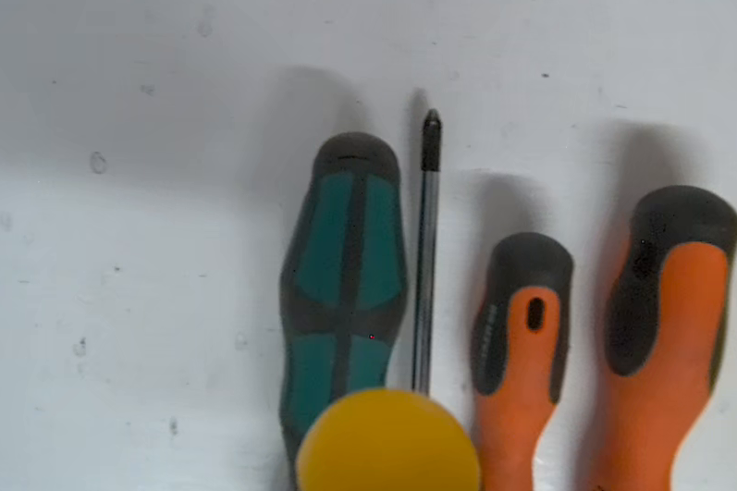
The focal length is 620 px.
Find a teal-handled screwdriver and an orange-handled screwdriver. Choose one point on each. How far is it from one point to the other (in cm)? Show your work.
Teal-handled screwdriver: pixel (341, 286), depth: about 14.5 cm
Orange-handled screwdriver: pixel (669, 293), depth: about 15.2 cm
Difference in the image plane: about 8.0 cm
Depth difference = 15.2 - 14.5 = 0.7 cm
Straight-line distance = sqrt(difference in the image plane^2 + depth difference^2) = sqrt(8.0^2 + 0.7^2) = 8.0 cm
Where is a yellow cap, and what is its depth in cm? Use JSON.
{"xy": [385, 460], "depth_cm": 7.4}
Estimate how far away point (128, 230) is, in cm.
17.0
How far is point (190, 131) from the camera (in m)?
0.170
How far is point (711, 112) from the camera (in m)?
0.178
